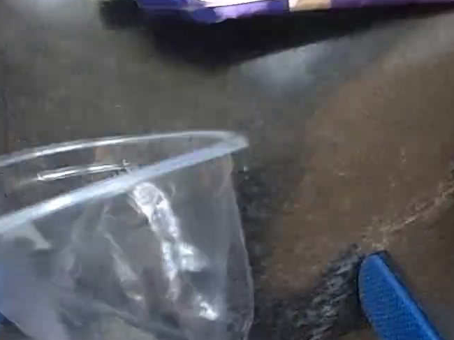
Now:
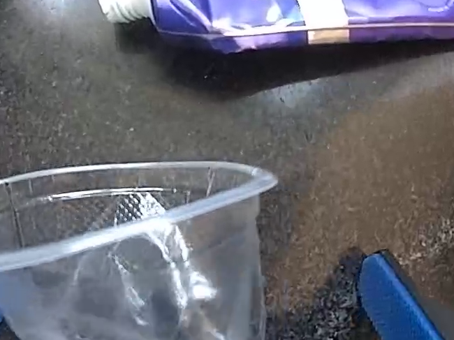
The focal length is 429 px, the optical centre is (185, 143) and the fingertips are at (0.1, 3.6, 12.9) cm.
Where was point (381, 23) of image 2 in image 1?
out of view
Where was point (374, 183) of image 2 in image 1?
[365, 148]
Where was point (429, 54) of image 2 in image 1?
[417, 18]
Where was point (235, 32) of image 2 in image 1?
[215, 3]
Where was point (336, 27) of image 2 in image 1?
out of view
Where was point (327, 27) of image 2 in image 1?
out of view
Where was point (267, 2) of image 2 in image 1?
out of view
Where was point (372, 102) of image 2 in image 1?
[360, 67]
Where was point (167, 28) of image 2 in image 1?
[147, 3]
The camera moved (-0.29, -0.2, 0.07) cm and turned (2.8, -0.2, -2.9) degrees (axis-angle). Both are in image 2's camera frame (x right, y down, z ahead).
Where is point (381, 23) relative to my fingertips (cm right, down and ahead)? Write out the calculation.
Match in image 1: out of view, so can't triangulate
Depth ≈ 11.8 cm
Right of the camera ≈ 6.0 cm
Down from the camera ≈ -3.7 cm
From the fingertips = (right, down, depth) - fingertips = (6.0, -3.7, 11.8) - (0.1, 3.6, 12.9) = (5.9, -7.3, -1.1) cm
If I closed now, would that point be between the fingertips? no
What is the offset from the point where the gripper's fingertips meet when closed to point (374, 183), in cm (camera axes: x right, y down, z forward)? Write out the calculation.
Match in image 1: (365, 148)
Lens distortion: too large to triangulate
Depth ≈ 12.4 cm
Right of the camera ≈ 5.9 cm
Down from the camera ≈ 1.3 cm
From the fingertips = (right, down, depth) - fingertips = (5.9, 1.3, 12.4) - (0.1, 3.6, 12.9) = (5.8, -2.3, -0.5) cm
If I closed now, would that point be between the fingertips? no
